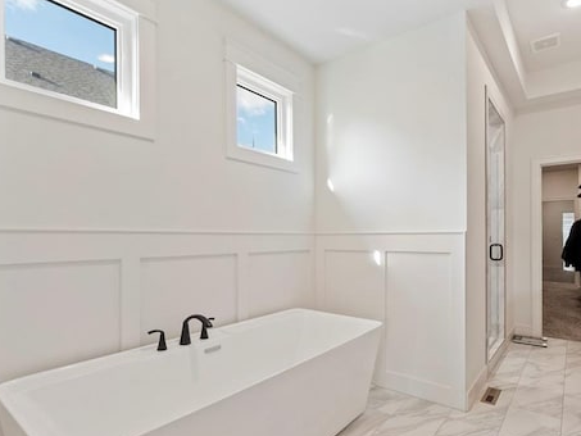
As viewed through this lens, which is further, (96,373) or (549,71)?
(549,71)

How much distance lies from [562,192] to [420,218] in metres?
6.52

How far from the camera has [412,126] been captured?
8.03 feet

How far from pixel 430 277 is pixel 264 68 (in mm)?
1955

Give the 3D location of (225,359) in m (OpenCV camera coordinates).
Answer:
(-0.36, 0.83, 2.03)

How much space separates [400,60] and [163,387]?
260cm

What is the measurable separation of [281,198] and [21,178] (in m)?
1.57

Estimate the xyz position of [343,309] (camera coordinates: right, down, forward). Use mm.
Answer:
(455, 772, 2817)

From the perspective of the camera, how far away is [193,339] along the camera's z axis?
6.54ft

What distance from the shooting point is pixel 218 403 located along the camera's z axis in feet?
4.05

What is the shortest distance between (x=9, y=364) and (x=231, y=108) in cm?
177

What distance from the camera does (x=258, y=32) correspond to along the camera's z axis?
2.63 m

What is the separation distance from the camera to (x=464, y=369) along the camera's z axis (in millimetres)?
2106

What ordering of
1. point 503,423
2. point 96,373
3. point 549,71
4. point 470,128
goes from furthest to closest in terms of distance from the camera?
point 549,71 → point 470,128 → point 503,423 → point 96,373

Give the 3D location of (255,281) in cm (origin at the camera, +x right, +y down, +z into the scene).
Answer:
(-23, 47, 254)

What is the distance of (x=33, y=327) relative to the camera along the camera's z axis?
1.61 metres

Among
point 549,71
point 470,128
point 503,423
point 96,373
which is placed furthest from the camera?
point 549,71

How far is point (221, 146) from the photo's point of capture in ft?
7.77

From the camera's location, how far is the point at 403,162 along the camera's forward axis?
8.15ft

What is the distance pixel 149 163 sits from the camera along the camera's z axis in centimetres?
202

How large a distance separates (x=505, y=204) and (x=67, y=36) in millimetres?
3806

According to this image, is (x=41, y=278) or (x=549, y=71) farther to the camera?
(x=549, y=71)

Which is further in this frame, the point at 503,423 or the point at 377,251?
the point at 377,251
